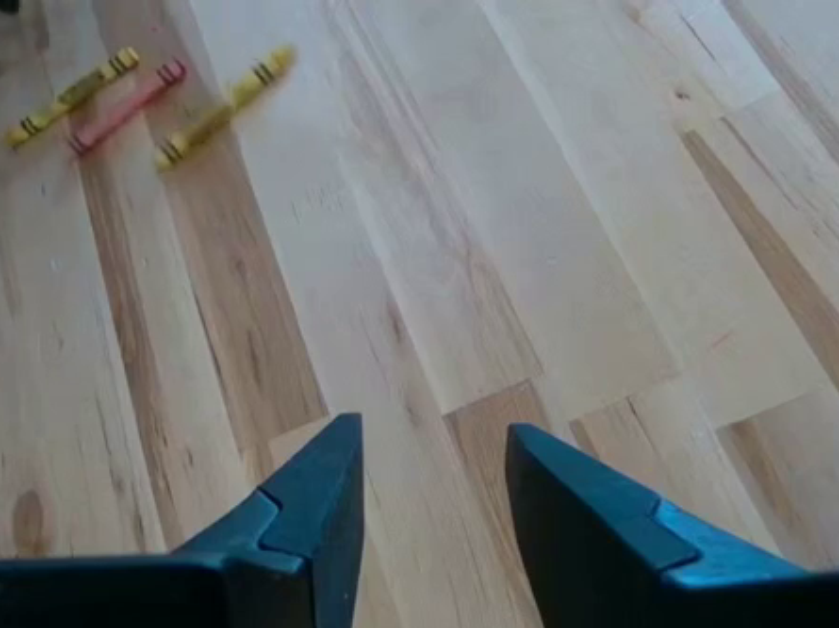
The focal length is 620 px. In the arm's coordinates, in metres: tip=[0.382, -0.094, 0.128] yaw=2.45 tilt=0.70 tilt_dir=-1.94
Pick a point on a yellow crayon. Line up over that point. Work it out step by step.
Yellow crayon: pixel (123, 63)
Going straight down, the gripper lands at: (513, 488)
Error right in the picture ≈ -0.199 m
Error up in the picture ≈ 0.231 m
Picture right, in the arm's axes = (cos(yaw), sin(yaw)) = (cos(2.45), sin(2.45)) = (-0.770, 0.638)
Picture up, in the arm's axes = (-sin(yaw), cos(yaw)) = (-0.638, -0.770)
Move = error right * picture right + error up * picture up = -0.199 * (-0.770, 0.638) + 0.231 * (-0.638, -0.770) = (0.006, -0.305) m
Target = tip + move = (0.382, -0.094) + (0.006, -0.305) = (0.388, -0.399) m
Distance to move = sqrt(0.006^2 + (-0.305)^2) = 0.305 m
Lined up to begin with (within 0.02 m)? 0.305 >= 0.02, so no
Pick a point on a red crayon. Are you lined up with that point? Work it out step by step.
Red crayon: pixel (168, 76)
Going straight down, the gripper lands at: (513, 488)
Error right in the picture ≈ -0.169 m
Error up in the picture ≈ 0.217 m
Picture right, in the arm's axes = (cos(yaw), sin(yaw)) = (cos(2.45), sin(2.45)) = (-0.770, 0.638)
Picture up, in the arm's axes = (-sin(yaw), cos(yaw)) = (-0.638, -0.770)
Move = error right * picture right + error up * picture up = -0.169 * (-0.770, 0.638) + 0.217 * (-0.638, -0.770) = (-0.008, -0.275) m
Target = tip + move = (0.382, -0.094) + (-0.008, -0.275) = (0.374, -0.369) m
Distance to move = sqrt((-0.008)^2 + (-0.275)^2) = 0.275 m
Lined up (within 0.02 m)? 0.275 >= 0.02, so no
